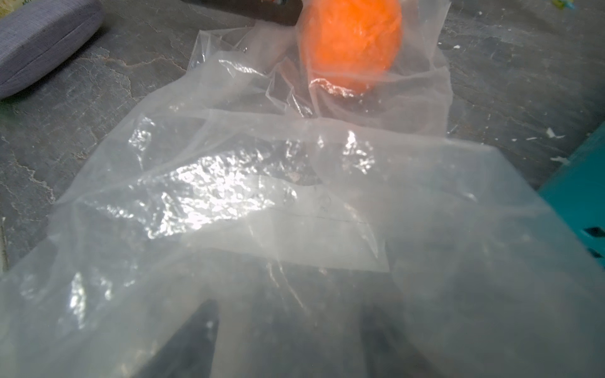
Question: Pixel (47, 13) nearer to the lens than pixel (510, 142)?
Answer: no

Question: Can you tell me which is farther away, pixel (55, 201) or pixel (56, 108)?
Answer: Pixel (56, 108) is further.

Question: Please verify whether the lens is less than 10 cm from pixel (501, 43).
Answer: no

Question: camera to pixel (215, 320) distance pls
Answer: It's 9.2 cm away.

